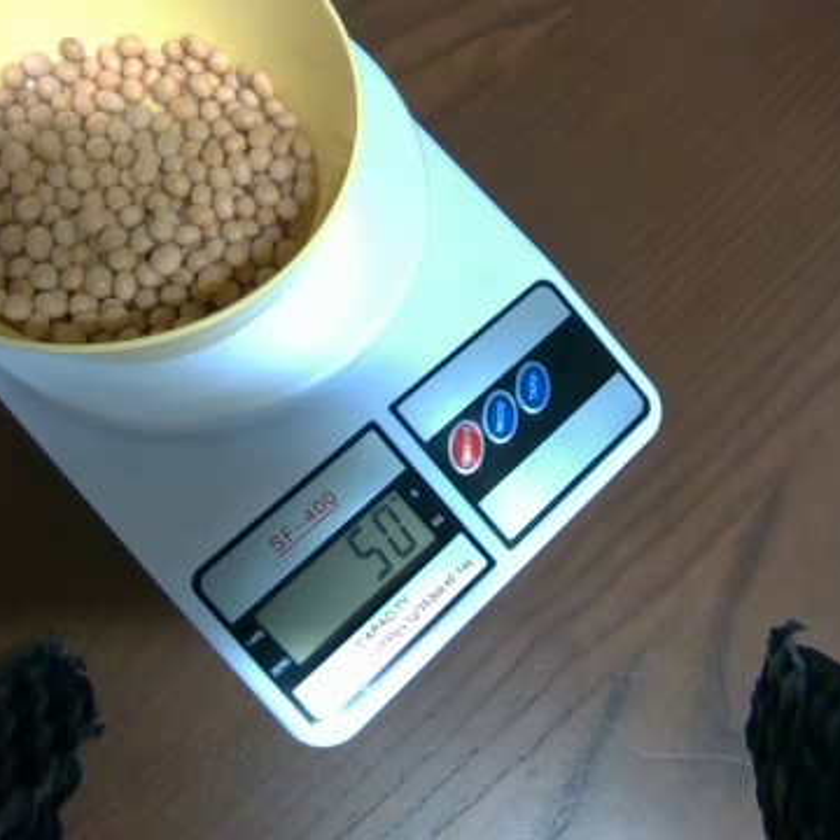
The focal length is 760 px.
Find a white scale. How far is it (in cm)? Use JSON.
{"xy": [341, 465], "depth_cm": 21.8}
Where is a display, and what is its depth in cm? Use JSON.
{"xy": [388, 537], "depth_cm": 21.7}
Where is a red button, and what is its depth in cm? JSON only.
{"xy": [465, 439], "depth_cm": 22.8}
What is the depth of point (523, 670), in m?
0.232
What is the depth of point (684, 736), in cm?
23.5
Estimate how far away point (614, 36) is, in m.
0.302
